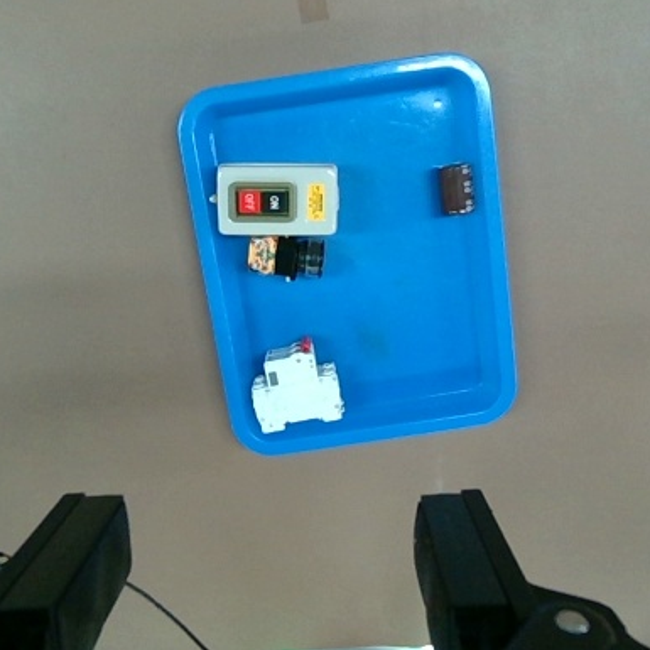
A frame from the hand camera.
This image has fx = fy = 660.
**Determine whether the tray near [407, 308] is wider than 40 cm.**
no

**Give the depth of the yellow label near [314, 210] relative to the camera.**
around 53 cm

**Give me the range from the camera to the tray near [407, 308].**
around 60 cm

